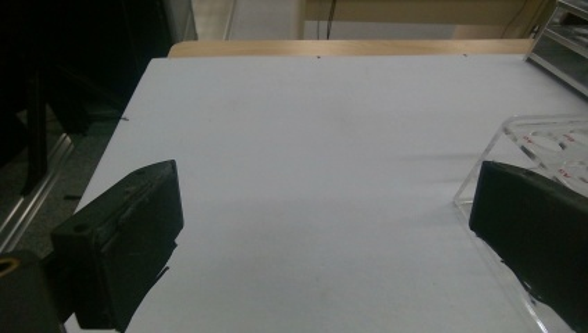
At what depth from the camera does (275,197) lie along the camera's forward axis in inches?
8.37

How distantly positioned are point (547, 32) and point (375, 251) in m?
0.378

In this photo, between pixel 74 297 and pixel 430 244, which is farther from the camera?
pixel 430 244

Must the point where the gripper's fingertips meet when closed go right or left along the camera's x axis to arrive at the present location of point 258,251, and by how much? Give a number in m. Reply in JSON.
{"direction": "left", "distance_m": 0.031}

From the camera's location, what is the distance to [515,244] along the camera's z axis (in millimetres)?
81

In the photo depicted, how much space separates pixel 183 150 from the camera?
0.797 feet

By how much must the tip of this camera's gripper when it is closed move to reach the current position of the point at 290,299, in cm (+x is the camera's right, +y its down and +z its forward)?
(-1.2, 7.0, 5.1)

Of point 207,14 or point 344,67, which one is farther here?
point 207,14

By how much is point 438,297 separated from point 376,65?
280mm

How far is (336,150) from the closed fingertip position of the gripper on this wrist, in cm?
14.4

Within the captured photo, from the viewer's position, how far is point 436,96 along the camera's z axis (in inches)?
12.64

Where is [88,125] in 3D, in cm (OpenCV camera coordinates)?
(-89.8, -17.9, 130.3)

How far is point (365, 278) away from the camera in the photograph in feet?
0.568

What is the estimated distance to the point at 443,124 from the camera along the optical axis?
286 millimetres

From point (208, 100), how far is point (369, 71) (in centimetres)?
18.9

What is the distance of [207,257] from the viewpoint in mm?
178

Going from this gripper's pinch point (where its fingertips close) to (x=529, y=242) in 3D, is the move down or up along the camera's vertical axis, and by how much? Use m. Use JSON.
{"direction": "down", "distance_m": 0.018}

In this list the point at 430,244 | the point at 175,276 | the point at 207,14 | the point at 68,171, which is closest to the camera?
the point at 175,276

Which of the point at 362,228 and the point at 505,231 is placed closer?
the point at 505,231

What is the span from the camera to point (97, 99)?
126.1 centimetres

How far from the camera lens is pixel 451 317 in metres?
0.160

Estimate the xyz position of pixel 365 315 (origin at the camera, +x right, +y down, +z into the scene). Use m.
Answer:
(0.038, 0.079, 0.159)

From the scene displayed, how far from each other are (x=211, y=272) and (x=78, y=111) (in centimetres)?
139.1

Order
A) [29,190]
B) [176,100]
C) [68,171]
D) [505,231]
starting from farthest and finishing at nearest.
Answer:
[68,171]
[29,190]
[176,100]
[505,231]

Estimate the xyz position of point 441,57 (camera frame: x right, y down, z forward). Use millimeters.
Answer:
(193, -142, 390)

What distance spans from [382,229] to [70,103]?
1.403 m

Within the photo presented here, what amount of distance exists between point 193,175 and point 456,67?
0.341m
